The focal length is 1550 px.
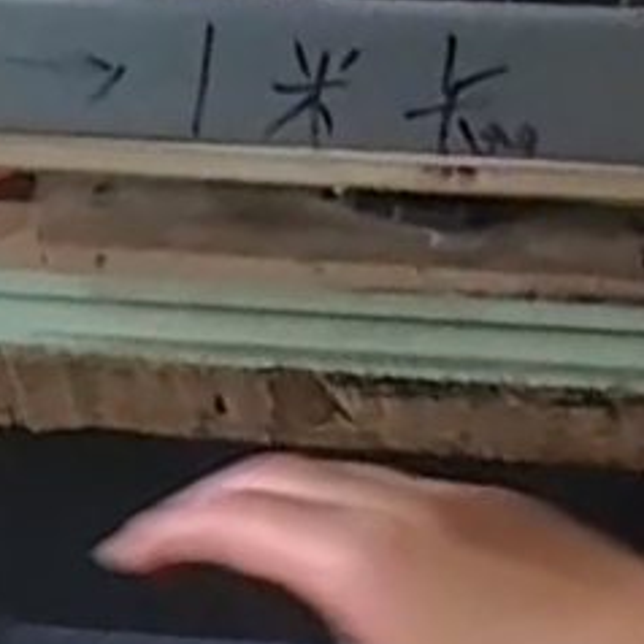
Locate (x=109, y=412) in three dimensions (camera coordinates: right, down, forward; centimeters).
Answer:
(-6.8, 2.9, 49.9)

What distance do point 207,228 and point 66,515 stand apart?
0.102m

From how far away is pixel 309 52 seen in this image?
41.5 centimetres

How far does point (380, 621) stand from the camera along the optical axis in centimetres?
35.4

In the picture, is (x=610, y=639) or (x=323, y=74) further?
(x=323, y=74)

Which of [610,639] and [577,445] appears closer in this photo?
[610,639]

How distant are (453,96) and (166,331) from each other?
0.121 metres

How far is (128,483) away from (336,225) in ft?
0.349

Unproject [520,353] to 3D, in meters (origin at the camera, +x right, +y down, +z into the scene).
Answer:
(0.059, 0.009, 0.465)

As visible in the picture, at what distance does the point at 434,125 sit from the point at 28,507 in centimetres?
18.3

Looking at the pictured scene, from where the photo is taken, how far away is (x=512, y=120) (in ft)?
1.369

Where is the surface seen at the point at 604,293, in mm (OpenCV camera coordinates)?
(89, -9, 490)

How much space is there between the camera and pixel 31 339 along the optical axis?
1.568 ft

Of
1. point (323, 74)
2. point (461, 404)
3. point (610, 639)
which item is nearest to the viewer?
point (610, 639)

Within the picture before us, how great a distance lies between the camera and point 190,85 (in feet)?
1.387

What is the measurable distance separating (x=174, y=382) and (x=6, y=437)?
0.065 metres

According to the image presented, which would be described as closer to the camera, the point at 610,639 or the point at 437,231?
the point at 610,639

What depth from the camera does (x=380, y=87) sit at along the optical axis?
0.417 meters

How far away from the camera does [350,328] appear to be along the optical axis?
0.473 meters

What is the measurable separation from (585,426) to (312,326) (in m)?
0.089

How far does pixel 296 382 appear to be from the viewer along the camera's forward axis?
482 millimetres

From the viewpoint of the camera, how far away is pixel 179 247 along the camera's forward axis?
507 mm

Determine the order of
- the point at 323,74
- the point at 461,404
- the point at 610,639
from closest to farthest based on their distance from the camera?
the point at 610,639
the point at 323,74
the point at 461,404
